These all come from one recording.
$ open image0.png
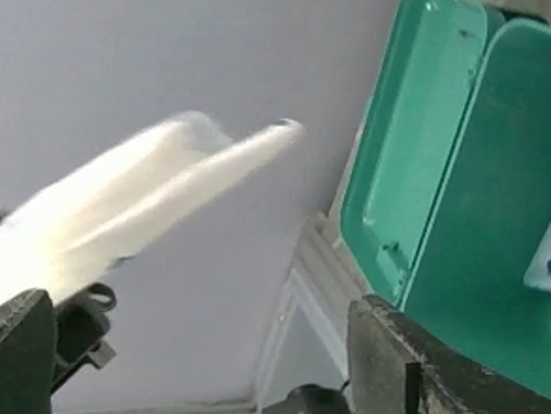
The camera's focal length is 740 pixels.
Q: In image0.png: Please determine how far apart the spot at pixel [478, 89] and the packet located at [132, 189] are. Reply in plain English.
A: The segment joining the spot at pixel [478, 89] and the packet located at [132, 189] has a length of 29.6 centimeters.
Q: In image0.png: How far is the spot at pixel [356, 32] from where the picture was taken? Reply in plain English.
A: The distance between the lens and the spot at pixel [356, 32] is 74.8 centimeters.
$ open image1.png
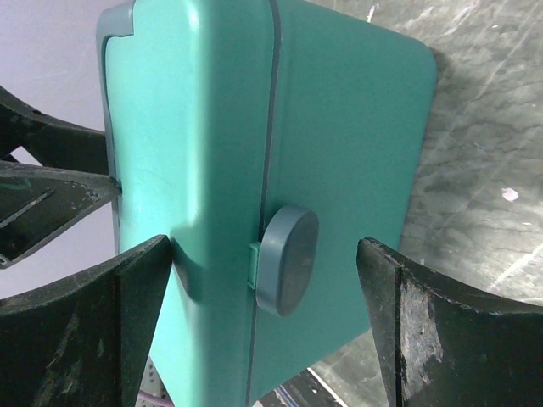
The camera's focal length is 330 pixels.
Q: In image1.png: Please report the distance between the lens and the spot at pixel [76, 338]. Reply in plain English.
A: Relative to the camera, the spot at pixel [76, 338] sits at a depth of 7.8 centimeters.
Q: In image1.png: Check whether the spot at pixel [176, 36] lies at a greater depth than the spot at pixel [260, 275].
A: No.
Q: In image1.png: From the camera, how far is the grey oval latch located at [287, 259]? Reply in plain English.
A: The image puts the grey oval latch located at [287, 259] at a depth of 12.9 centimeters.
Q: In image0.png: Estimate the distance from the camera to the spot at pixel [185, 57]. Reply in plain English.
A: The spot at pixel [185, 57] is at a depth of 69.5 centimeters.
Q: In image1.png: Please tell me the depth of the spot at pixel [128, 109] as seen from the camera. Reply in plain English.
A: The depth at the spot at pixel [128, 109] is 17.0 centimeters.
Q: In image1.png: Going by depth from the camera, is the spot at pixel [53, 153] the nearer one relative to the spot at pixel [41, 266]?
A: Yes.
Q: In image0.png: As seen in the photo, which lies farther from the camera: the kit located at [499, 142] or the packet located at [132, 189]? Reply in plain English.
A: For the kit located at [499, 142] versus the packet located at [132, 189], the deeper object is the kit.
